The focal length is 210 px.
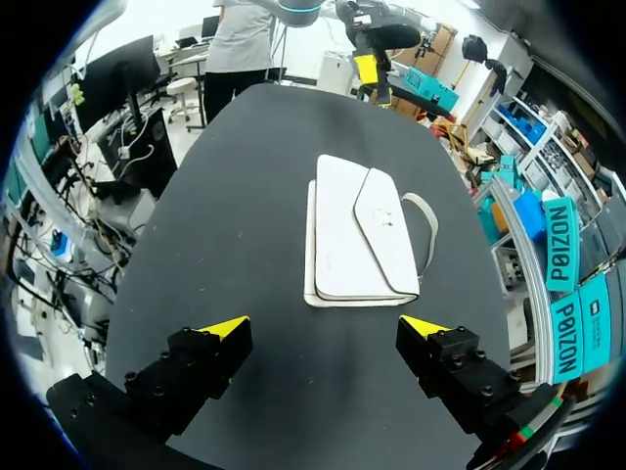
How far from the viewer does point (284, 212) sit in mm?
290

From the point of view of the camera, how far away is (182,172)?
0.286 m

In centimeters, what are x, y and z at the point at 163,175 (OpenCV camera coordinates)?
(-100.4, -42.5, 97.4)

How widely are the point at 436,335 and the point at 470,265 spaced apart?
0.359 meters

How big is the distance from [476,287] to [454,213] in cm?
17.5

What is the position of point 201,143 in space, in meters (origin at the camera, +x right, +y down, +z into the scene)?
(-0.245, -0.201, 0.330)

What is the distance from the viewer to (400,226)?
26.0 centimetres

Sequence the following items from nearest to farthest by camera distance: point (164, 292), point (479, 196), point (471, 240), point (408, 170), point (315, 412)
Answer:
point (315, 412) → point (164, 292) → point (471, 240) → point (408, 170) → point (479, 196)

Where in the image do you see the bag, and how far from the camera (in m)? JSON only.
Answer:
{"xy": [357, 229], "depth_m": 0.238}

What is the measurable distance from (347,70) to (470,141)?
2.320 m

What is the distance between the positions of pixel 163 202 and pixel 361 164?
0.371 m

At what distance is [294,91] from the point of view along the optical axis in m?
0.539

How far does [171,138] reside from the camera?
1345 mm

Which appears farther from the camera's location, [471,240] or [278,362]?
[471,240]

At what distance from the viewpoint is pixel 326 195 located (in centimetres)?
25.0

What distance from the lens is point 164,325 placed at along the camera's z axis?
0.576ft

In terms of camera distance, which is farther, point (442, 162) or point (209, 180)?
point (442, 162)

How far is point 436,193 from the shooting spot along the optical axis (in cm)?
41.7
